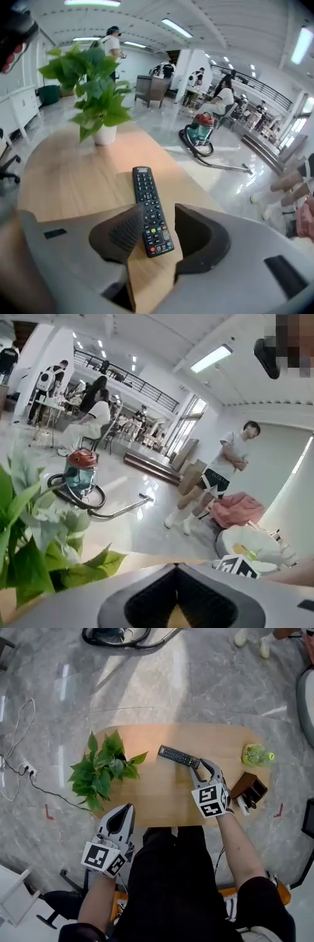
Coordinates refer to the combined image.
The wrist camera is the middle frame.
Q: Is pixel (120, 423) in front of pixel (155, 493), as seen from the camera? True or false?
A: false
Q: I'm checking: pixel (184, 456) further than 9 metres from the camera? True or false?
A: false
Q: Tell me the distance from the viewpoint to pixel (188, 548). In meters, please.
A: Approximately 1.37 metres.
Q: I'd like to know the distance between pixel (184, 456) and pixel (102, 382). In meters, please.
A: Roughly 3.15 metres in a straight line.
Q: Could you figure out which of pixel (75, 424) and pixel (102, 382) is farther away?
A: Pixel (102, 382) is further away.
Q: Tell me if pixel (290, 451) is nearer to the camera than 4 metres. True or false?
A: true
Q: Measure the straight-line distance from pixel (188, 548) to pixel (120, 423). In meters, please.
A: Somewhere around 5.83 metres.
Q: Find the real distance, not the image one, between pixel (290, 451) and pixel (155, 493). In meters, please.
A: About 2.70 metres.
